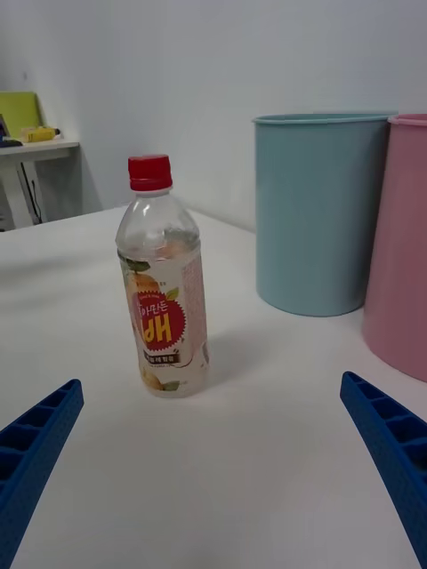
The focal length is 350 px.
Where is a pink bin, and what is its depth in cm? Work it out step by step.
Pixel: (395, 323)
Endpoints: (394, 116), (394, 367)
Span in the image = 367 - 116 = 251 px
Real span ≈ 22.8 cm
Distance = focal length × real span / span in the image = 350 × 22.8 / 251 = 31.8 cm
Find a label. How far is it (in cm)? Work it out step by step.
Pixel: (168, 316)
Endpoints: (133, 325), (205, 319)
Span in the image = √((205 - 133)² + (325 - 319)²) = 72 px
Real span ≈ 6.2 cm
Distance = focal length × real span / span in the image = 350 × 6.2 / 72 = 30.1 cm
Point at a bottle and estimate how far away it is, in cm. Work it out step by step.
Pixel: (159, 252)
Endpoints: (123, 280), (201, 272)
Span in the image = √((201 - 123)² + (280 - 272)²) = 78 px
Real span ≈ 6.3 cm
Distance = focal length × real span / span in the image = 350 × 6.3 / 78 = 28.3 cm
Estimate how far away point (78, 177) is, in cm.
166.5
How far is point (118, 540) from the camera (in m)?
0.219
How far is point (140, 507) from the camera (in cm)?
23.7
